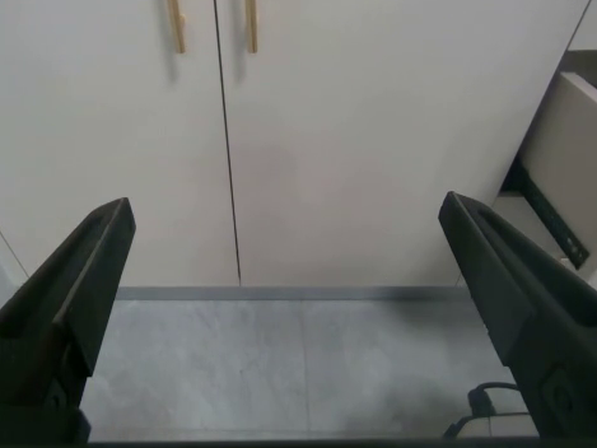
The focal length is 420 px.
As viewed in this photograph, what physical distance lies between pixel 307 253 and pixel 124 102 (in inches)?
15.28

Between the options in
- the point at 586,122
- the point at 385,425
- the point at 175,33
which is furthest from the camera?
the point at 385,425

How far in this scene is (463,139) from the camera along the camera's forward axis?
0.59 m

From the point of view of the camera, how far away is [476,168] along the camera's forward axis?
631 millimetres

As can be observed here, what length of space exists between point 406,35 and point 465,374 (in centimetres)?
60.8

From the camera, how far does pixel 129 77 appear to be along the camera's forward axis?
19.20 inches

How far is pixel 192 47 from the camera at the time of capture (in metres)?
0.47

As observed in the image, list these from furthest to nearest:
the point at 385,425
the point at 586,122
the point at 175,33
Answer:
the point at 385,425 → the point at 586,122 → the point at 175,33

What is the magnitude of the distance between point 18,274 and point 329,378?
60.7cm

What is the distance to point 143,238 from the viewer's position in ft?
2.21

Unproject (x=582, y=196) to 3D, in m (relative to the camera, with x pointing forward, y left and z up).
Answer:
(0.531, -0.345, 0.033)

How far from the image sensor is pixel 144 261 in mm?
713

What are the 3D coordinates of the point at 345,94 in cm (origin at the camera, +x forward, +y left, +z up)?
(53.1, -5.8, 16.4)

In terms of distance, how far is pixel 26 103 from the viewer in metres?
0.50

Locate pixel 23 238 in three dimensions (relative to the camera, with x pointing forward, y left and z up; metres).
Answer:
(0.655, 0.470, -0.025)

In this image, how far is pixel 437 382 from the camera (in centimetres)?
76.8

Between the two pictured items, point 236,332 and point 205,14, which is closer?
point 205,14

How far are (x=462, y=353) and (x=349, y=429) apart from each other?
0.28 metres

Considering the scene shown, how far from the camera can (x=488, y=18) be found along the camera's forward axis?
0.48 meters

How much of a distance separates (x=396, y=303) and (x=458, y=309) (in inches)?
5.13

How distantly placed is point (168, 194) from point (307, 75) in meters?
0.27

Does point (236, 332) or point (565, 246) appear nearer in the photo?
point (565, 246)
